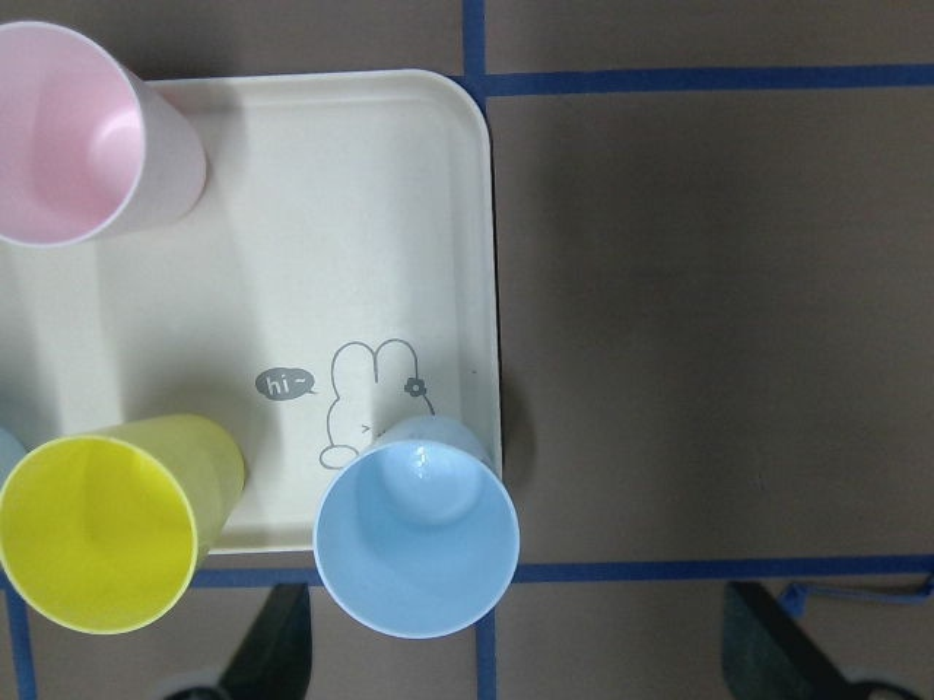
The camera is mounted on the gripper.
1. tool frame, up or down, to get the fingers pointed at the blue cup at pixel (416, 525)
down
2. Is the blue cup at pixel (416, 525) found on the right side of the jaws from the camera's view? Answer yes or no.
no
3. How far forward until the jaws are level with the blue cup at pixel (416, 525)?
156 mm
